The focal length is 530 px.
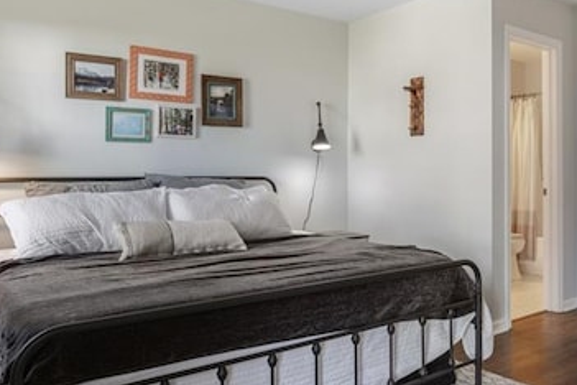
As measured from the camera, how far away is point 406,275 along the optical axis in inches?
93.5

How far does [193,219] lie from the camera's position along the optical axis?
3.26 meters

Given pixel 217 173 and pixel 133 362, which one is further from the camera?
pixel 217 173

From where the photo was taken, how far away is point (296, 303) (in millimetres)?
2091

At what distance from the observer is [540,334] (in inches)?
137

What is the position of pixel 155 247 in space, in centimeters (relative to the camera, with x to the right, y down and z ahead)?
(-65, 27, 283)

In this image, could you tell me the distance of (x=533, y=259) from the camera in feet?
18.4

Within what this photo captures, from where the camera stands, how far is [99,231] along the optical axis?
9.97ft

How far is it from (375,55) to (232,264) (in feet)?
8.85

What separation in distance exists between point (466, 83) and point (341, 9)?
1.36 meters

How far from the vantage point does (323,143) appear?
14.5 feet

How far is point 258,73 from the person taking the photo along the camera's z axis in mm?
4404

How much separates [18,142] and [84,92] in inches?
19.5

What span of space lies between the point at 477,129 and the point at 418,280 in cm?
160

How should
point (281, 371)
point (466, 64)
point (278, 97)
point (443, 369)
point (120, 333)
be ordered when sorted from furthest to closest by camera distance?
point (278, 97) > point (466, 64) > point (443, 369) > point (281, 371) > point (120, 333)

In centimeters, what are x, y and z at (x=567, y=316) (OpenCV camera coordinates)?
(214, 95, 388)

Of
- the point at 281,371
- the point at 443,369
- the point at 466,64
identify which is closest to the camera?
the point at 281,371

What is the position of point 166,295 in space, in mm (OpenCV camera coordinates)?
(-410, 353, 1974)

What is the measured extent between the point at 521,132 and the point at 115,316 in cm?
516

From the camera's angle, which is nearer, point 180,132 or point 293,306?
point 293,306

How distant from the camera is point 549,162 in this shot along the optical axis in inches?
158

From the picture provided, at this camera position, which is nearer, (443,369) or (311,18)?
(443,369)

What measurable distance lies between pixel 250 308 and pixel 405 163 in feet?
8.44
